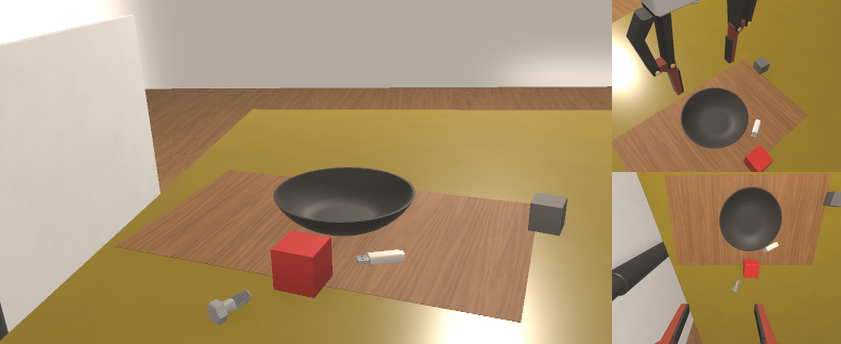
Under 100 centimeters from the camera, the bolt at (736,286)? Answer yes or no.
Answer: yes
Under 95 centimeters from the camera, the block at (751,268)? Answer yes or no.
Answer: yes
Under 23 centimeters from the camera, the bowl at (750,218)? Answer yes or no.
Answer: no
